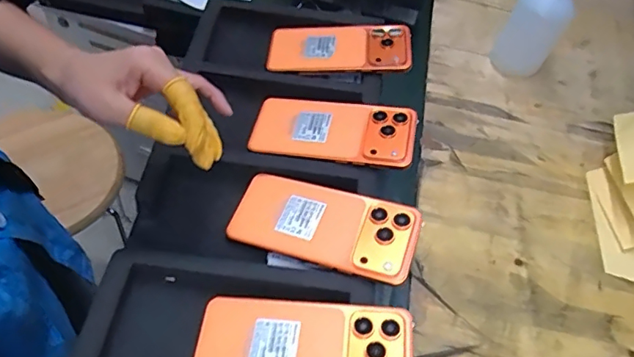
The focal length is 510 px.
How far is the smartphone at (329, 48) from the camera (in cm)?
61.5
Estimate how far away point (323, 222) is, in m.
0.45
